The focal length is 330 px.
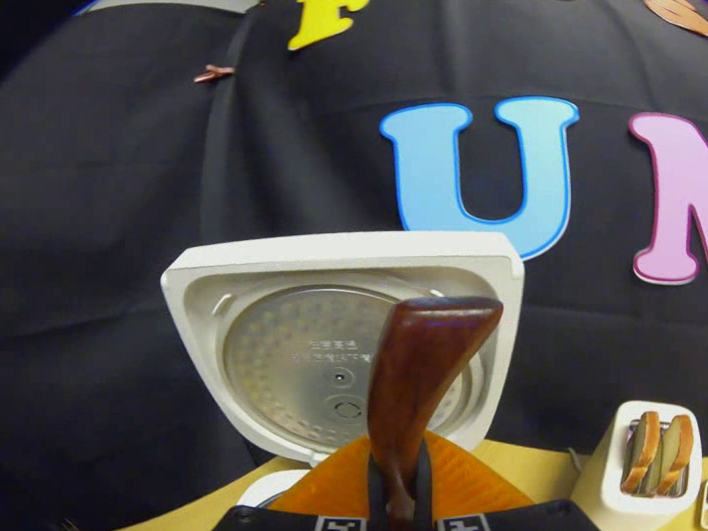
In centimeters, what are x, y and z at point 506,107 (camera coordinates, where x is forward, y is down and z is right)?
(41.9, -30.3, 23.8)

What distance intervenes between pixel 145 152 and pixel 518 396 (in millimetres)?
1078

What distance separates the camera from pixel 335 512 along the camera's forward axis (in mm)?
65

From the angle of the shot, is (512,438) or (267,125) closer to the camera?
(512,438)

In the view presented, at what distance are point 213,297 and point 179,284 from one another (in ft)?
0.09

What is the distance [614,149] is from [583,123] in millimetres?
67

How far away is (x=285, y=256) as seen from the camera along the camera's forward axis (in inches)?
6.97

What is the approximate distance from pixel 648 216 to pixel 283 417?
0.56m

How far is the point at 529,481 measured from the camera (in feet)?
1.00

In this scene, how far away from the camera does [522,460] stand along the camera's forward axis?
358mm

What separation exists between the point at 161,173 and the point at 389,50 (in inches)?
24.84

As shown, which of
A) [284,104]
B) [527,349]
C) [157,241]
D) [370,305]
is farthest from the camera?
[157,241]

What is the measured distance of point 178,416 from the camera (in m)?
0.80

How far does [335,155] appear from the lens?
1.880ft

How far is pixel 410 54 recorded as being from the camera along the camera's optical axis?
48.4 cm

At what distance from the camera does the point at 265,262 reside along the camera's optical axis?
0.18m

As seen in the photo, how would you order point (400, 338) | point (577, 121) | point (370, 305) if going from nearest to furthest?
1. point (400, 338)
2. point (370, 305)
3. point (577, 121)

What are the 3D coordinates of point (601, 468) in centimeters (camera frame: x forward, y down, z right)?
(18.0, 23.4, 24.3)

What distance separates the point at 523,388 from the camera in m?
0.47

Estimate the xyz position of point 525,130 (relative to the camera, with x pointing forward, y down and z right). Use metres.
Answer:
(0.410, -0.253, 0.263)

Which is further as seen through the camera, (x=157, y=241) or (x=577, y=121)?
(x=157, y=241)

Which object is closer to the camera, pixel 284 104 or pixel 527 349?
pixel 527 349

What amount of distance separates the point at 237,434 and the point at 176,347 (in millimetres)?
349
